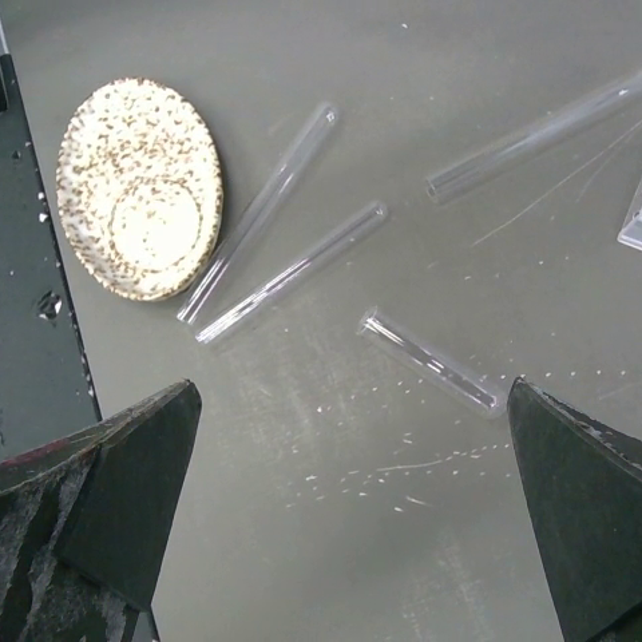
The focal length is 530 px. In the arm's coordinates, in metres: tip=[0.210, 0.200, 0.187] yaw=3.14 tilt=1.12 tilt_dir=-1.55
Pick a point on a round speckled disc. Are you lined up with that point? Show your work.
Round speckled disc: pixel (139, 170)
Going straight down, the gripper lands at: (371, 428)
Offset right in the picture ~ -0.160 m
Offset up in the picture ~ 0.176 m
Picture right, in the arm's axes = (cos(yaw), sin(yaw)) = (cos(3.14), sin(3.14)) = (-1.000, 0.002)
Picture up, in the arm's axes = (-sin(yaw), cos(yaw)) = (-0.002, -1.000)
Move = offset right * picture right + offset up * picture up = -0.160 * (-1.000, 0.002) + 0.176 * (-0.002, -1.000) = (0.160, -0.176) m
Target = tip + move = (0.210, 0.200) + (0.160, -0.176) = (0.370, 0.024) m
Distance to move = sqrt(0.160**2 + (-0.176)**2) = 0.238 m
Lined up (within 0.02 m)? 0.238 >= 0.02, so no
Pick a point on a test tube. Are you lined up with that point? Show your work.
Test tube: pixel (444, 186)
Going straight down, the gripper lands at: (371, 428)
Offset right in the picture ~ 0.050 m
Offset up in the picture ~ 0.158 m
Picture right, in the arm's axes = (cos(yaw), sin(yaw)) = (cos(3.14), sin(3.14)) = (-1.000, 0.002)
Picture up, in the arm's axes = (-sin(yaw), cos(yaw)) = (-0.002, -1.000)
Move = offset right * picture right + offset up * picture up = 0.050 * (-1.000, 0.002) + 0.158 * (-0.002, -1.000) = (-0.050, -0.158) m
Target = tip + move = (0.210, 0.200) + (-0.050, -0.158) = (0.160, 0.042) m
Distance to move = sqrt((-0.050)**2 + (-0.158)**2) = 0.166 m
Lined up (within 0.02 m)? 0.166 >= 0.02, so no
